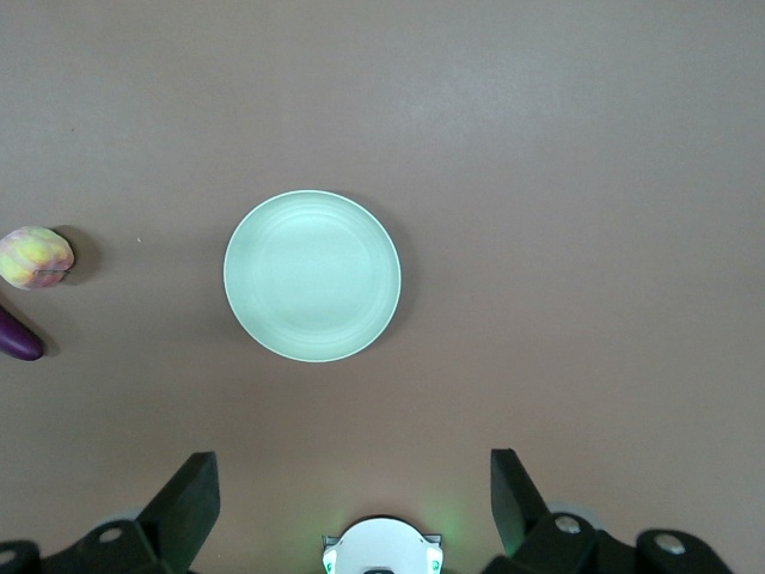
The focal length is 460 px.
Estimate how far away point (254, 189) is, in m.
0.580
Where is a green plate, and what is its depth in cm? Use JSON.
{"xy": [312, 269], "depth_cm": 60.1}
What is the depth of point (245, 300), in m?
0.602
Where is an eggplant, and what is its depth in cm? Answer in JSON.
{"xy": [19, 341], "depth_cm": 61.5}
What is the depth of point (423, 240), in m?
0.593
